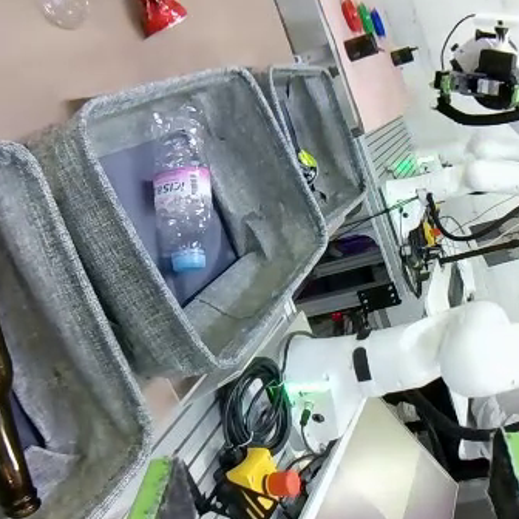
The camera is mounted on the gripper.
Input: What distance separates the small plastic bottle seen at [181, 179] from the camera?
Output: About 50.8 cm.
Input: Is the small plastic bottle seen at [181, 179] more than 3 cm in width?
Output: Yes.
